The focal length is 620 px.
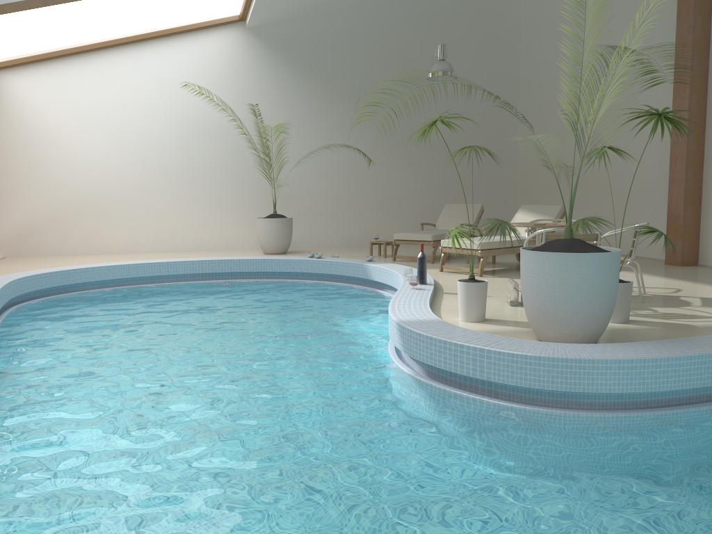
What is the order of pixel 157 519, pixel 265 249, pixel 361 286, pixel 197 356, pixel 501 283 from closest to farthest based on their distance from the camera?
pixel 157 519 → pixel 197 356 → pixel 501 283 → pixel 361 286 → pixel 265 249

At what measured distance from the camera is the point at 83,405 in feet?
12.6

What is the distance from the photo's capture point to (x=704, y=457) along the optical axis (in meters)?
3.00

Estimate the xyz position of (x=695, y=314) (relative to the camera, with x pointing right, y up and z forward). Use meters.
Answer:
(2.86, -0.40, 5.19)

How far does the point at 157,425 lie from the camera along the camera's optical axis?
3498 millimetres

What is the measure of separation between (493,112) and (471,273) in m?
8.79

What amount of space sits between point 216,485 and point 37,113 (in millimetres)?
10028

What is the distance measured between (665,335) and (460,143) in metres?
8.91

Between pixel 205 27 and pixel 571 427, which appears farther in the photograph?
pixel 205 27

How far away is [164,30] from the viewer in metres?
11.0

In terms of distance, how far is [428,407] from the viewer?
12.3ft

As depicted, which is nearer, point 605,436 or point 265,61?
point 605,436

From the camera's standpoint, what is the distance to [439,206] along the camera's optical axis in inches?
506

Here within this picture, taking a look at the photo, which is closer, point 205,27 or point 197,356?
point 197,356

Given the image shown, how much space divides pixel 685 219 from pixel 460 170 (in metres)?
5.16

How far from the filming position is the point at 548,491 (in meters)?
2.67

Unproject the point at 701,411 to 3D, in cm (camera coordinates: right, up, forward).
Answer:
(203, -85, 363)

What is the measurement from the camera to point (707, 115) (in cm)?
838

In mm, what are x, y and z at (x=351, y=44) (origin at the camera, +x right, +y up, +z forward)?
(-88, 4336, 11998)

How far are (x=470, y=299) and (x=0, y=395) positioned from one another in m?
3.42

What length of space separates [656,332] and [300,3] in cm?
858

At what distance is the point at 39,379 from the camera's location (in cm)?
441

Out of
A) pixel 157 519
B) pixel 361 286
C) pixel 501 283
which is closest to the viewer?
pixel 157 519
